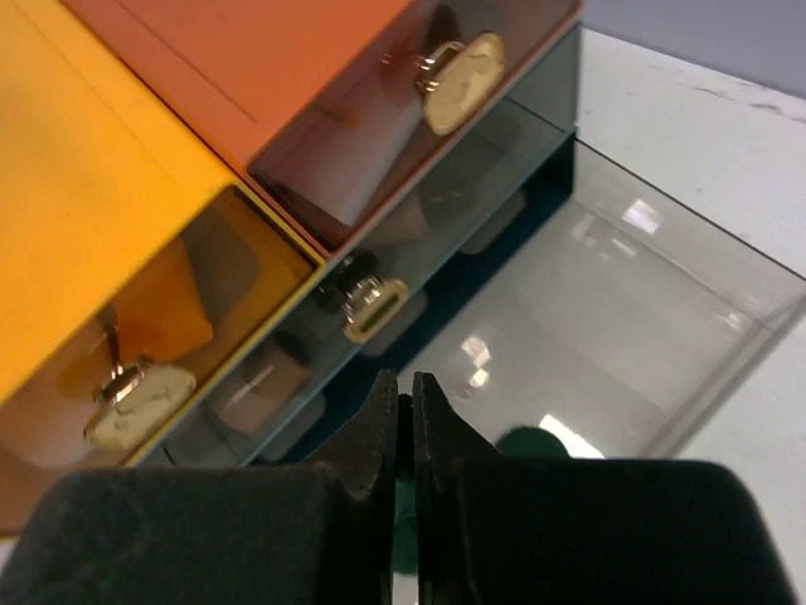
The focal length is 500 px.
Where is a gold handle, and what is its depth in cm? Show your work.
Location: (460, 74)
Opposite edges: (423, 109), (500, 39)
Apparent size = √((500 - 423)² + (109 - 39)²) = 104 px
Real size ≈ 3.9 cm
Depth = focal length · real size / apparent size = 500 · 3.9 / 104 = 18.8 cm
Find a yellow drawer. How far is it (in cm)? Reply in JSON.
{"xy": [146, 267], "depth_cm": 15.1}
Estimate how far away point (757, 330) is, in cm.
30.6
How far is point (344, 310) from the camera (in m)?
0.24
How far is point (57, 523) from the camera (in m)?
0.03
